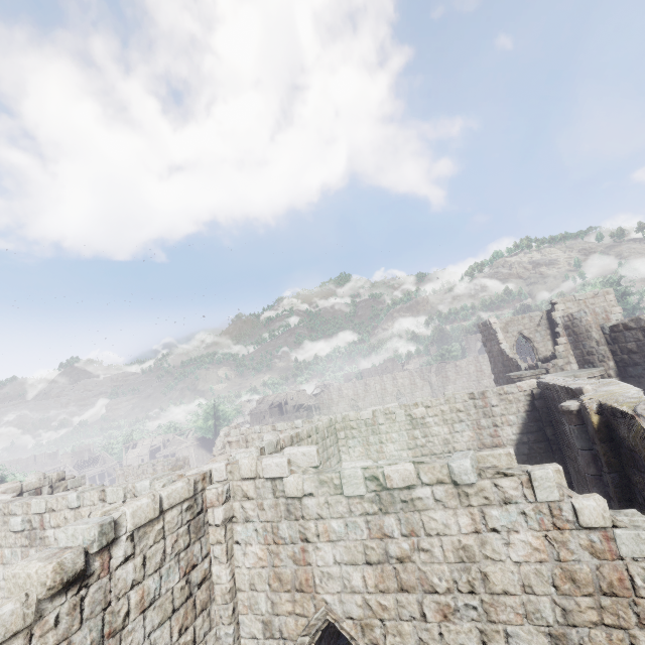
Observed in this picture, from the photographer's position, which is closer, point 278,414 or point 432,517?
point 432,517

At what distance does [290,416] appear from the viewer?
60.1 meters

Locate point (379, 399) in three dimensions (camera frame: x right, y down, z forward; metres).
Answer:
(9.58, 12.98, 54.28)

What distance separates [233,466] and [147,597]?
2.46 m

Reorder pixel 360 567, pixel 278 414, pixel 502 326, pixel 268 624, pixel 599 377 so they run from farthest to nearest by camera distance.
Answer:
pixel 278 414, pixel 502 326, pixel 599 377, pixel 268 624, pixel 360 567

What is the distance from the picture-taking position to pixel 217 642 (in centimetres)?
633

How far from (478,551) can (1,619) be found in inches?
256

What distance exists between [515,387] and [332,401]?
151 ft

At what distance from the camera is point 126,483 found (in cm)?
852

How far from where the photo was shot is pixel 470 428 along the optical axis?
14039mm

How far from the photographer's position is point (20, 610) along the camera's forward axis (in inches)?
153

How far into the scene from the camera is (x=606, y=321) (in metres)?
14.1

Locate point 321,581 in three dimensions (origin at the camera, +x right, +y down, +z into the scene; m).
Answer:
(-0.01, 4.88, 6.09)

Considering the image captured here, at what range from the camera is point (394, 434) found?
49.5 ft

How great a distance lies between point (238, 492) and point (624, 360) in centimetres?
1565

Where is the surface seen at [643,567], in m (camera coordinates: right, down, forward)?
(4.59, 3.51, 4.61)

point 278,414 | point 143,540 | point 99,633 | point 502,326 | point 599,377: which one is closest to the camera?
point 99,633

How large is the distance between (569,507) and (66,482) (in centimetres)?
1703

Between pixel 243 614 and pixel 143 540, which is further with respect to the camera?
pixel 243 614

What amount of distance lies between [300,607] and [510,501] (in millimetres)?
4387

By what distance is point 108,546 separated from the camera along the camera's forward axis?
4945 mm

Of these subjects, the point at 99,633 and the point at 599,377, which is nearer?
the point at 99,633

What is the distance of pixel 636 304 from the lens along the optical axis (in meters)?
48.0
